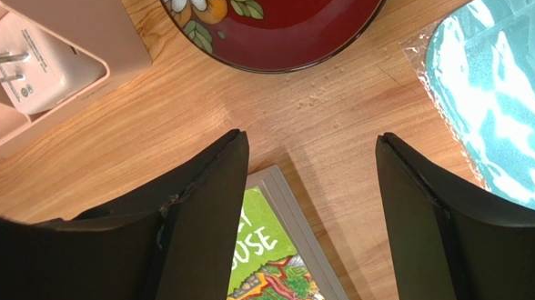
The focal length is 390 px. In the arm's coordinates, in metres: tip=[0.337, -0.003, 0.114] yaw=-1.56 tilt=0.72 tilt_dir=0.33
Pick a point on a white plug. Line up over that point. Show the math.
White plug: at (33, 64)
Where the gripper would land: (355, 88)
Error right in the picture ≈ -0.183 m
Error up in the picture ≈ 0.019 m
Picture right, in the arm's axes = (cos(yaw), sin(yaw)) = (cos(-1.56), sin(-1.56)) = (0.011, -1.000)
Picture up, in the arm's axes = (-sin(yaw), cos(yaw)) = (1.000, 0.011)
Move = error right × picture right + error up × picture up = -0.183 × (0.011, -1.000) + 0.019 × (1.000, 0.011) = (0.017, 0.183) m
Target = tip + move = (0.337, -0.003) + (0.017, 0.183) = (0.354, 0.180) m
Distance to move = √(0.017² + 0.183²) = 0.184 m
Lined up before moving (within 0.02 m)? 0.184 ≥ 0.02, so no
